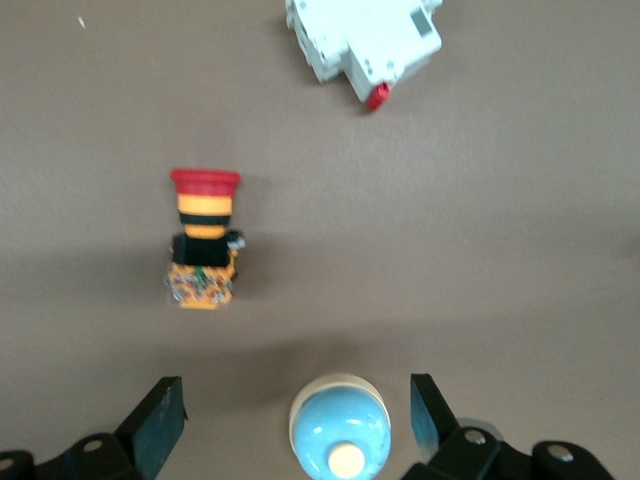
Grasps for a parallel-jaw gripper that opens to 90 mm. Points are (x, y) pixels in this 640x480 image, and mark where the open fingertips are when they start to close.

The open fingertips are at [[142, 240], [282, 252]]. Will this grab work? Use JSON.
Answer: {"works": true}

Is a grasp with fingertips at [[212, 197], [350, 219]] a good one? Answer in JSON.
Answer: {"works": false, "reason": "finger_hits_object"}

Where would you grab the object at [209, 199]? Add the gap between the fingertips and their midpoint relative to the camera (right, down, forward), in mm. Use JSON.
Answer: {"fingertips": [[161, 234], [264, 239]], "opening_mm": 60, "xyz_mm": [-64, -2, 228]}

